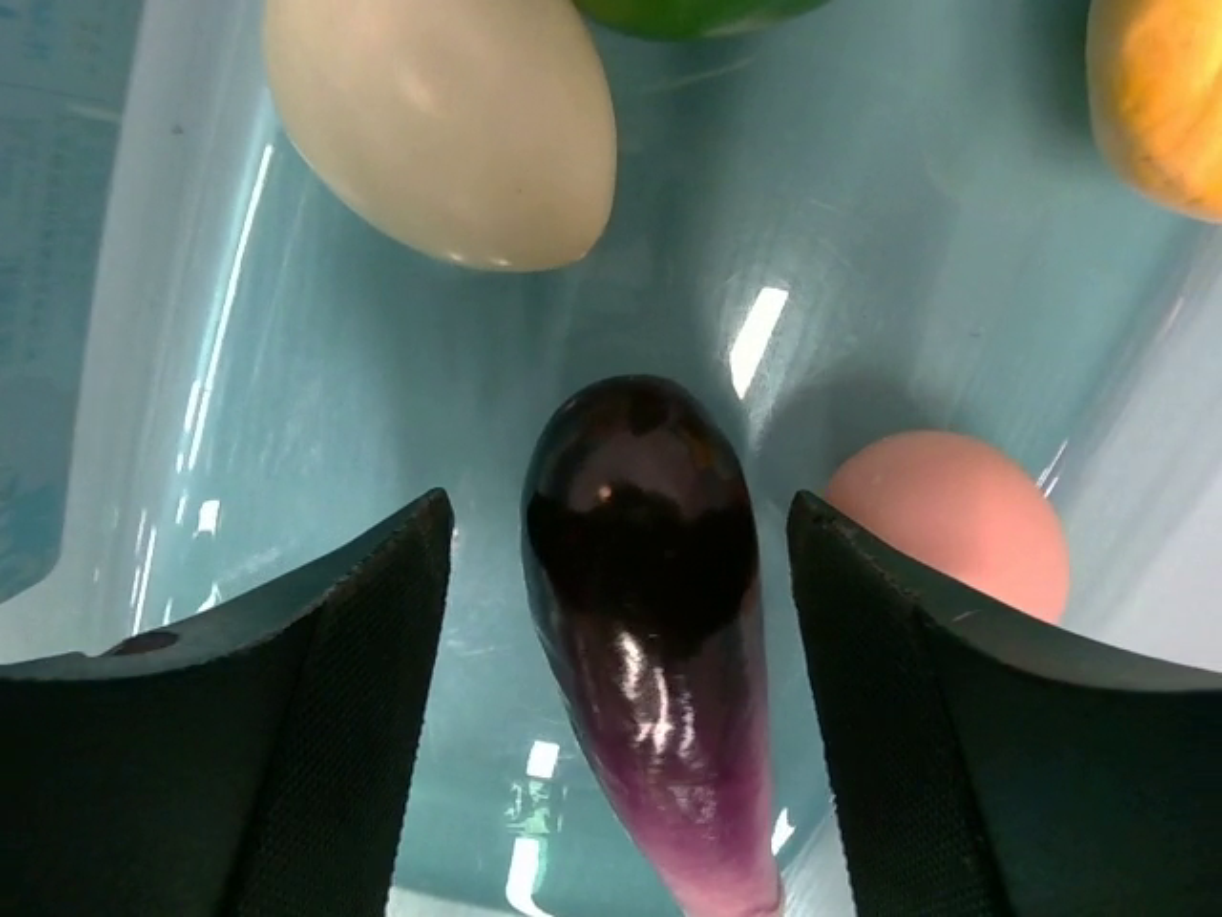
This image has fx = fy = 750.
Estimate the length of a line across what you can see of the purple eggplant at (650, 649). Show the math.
Physical size ≈ 4.3 cm
Endpoints: (546, 657), (765, 641)
Size in pixels = √((765 - 546)² + (657 - 641)²) = 220 px
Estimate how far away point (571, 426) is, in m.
0.14
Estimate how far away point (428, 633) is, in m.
0.14
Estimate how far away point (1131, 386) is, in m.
0.18
